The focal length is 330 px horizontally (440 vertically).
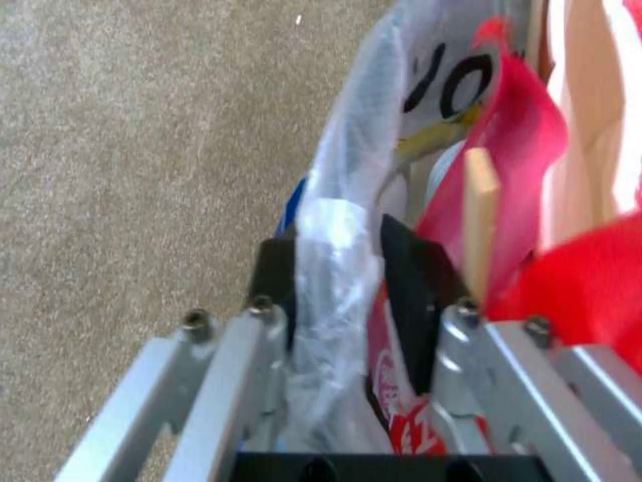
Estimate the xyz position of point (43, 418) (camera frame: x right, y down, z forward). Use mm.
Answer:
(-230, 109, 269)

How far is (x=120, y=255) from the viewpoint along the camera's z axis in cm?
30.8

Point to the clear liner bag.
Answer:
(334, 268)

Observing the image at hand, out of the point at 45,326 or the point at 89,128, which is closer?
the point at 45,326

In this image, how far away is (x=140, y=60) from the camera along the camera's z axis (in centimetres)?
35.3

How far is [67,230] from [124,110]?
10.7cm

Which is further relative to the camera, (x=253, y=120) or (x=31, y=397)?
(x=253, y=120)

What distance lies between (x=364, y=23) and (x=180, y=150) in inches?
10.37

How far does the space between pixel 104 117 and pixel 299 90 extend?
208 mm

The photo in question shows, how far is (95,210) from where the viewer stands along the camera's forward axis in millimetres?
311

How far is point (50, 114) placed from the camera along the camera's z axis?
32.1 cm

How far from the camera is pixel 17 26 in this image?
0.333m

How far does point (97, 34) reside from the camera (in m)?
0.349

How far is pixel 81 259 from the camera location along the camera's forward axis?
300 millimetres

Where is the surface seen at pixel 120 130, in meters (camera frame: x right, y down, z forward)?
(-0.204, -0.087, 0.332)

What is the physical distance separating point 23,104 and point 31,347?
18.0 cm

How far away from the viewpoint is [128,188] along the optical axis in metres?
0.322

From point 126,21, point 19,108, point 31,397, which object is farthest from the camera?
point 126,21
